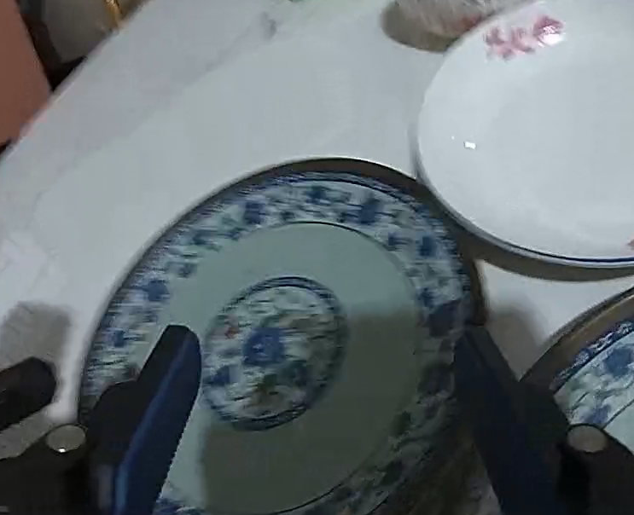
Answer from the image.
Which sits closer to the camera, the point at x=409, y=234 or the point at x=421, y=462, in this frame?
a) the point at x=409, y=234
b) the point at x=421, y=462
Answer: b) the point at x=421, y=462
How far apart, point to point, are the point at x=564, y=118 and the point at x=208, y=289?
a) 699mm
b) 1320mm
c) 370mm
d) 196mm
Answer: d) 196mm
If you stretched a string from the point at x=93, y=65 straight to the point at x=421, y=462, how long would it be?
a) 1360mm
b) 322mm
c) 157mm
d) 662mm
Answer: d) 662mm
